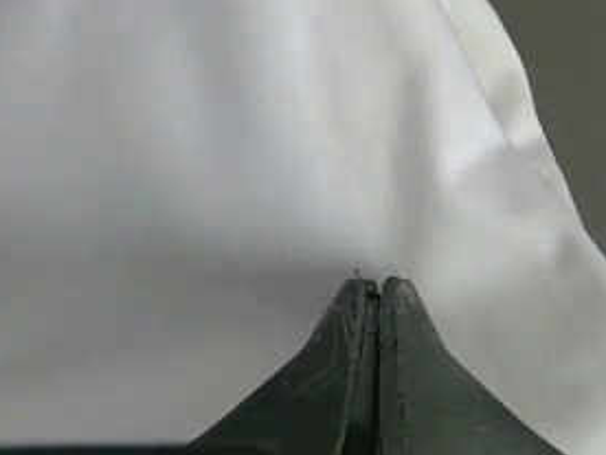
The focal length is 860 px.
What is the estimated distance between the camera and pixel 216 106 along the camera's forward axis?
0.182 m

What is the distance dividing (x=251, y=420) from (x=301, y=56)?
10.3cm

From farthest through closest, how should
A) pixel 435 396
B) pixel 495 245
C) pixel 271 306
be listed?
pixel 271 306 > pixel 495 245 > pixel 435 396

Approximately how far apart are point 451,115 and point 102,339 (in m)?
0.093

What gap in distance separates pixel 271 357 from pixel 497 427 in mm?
111

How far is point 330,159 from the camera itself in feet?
0.582

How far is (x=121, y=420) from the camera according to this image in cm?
19.8

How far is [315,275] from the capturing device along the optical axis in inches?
7.29

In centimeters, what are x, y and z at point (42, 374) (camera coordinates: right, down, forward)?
(-5.9, 3.3, 20.1)

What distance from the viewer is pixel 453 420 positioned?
0.281ft

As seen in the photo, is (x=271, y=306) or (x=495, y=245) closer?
(x=495, y=245)

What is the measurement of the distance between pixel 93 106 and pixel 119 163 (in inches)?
0.53

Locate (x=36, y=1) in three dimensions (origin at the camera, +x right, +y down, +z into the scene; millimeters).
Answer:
(-57, -49, 188)

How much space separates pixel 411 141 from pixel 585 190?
0.435ft

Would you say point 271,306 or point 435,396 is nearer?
point 435,396

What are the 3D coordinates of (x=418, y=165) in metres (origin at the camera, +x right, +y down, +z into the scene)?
(0.023, -0.012, 0.171)

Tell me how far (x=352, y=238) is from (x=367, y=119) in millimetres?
25

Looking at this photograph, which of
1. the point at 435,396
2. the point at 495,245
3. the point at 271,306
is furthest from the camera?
the point at 271,306

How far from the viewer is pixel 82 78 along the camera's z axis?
18.8 centimetres

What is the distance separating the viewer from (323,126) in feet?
0.579

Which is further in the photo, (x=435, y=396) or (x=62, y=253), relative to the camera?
(x=62, y=253)

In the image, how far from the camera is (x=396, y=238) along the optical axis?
0.577 feet

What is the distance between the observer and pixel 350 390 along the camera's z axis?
96 millimetres
